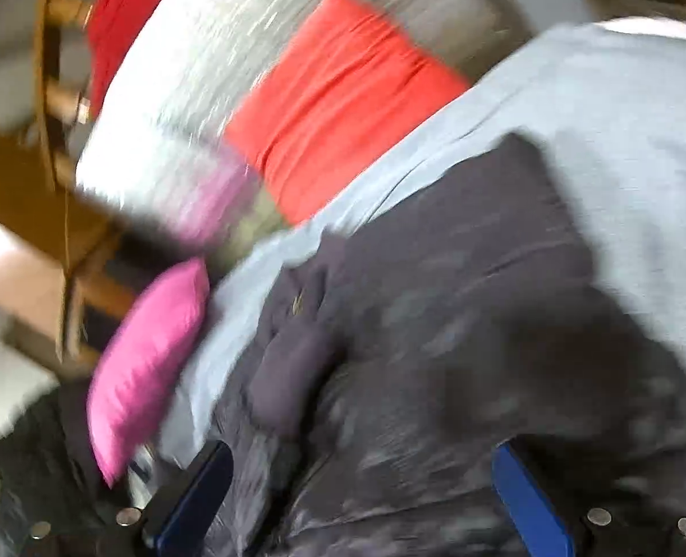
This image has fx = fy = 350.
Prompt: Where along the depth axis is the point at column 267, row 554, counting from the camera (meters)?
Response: Approx. 0.189 meters.

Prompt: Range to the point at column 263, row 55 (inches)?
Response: Approx. 24.3 inches.

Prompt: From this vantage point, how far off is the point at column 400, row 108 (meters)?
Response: Approx. 0.471 meters.

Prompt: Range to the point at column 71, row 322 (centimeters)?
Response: Approx. 81.6 centimeters.

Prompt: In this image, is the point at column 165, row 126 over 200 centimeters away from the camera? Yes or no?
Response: No.

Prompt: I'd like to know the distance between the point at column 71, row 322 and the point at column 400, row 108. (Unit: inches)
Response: Approx. 39.6 inches.

